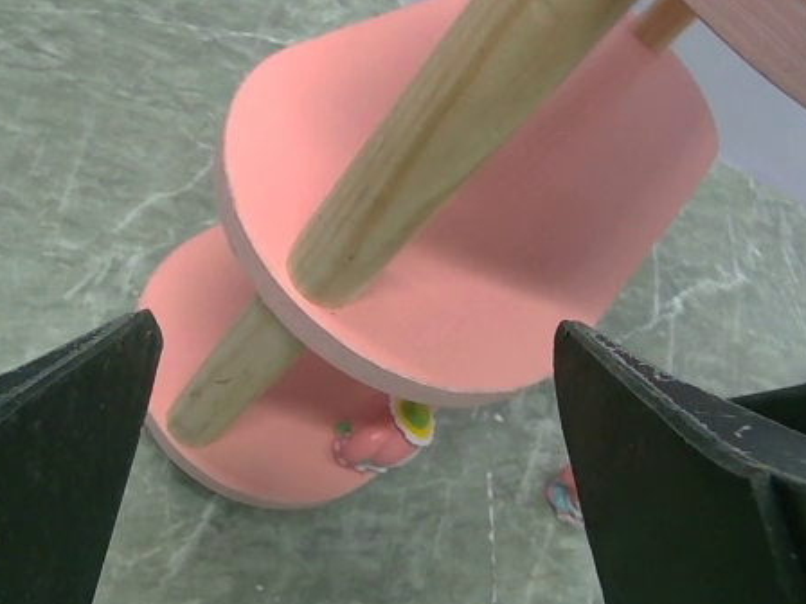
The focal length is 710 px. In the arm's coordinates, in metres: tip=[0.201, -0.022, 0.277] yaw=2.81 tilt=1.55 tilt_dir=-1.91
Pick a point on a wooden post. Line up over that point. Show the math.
Wooden post: at (439, 137)
Going straight down, the gripper lands at: (102, 582)
Error right in the picture ≈ 0.016 m
Error up in the picture ≈ 0.056 m
Picture right, in the arm's axes = (cos(yaw), sin(yaw)) = (cos(2.81), sin(2.81)) = (-0.946, 0.326)
Picture up, in the arm's axes = (-sin(yaw), cos(yaw)) = (-0.326, -0.946)
Move = error right × picture right + error up × picture up = 0.016 × (-0.946, 0.326) + 0.056 × (-0.326, -0.946) = (-0.033, -0.048) m
New position = tip + move = (0.201, -0.022) + (-0.033, -0.048) = (0.168, -0.070) m
Length of the move = √((-0.033)² + (-0.048)²) = 0.058 m
Lined up before moving (within 0.02 m)? 0.058 ≥ 0.02, so no
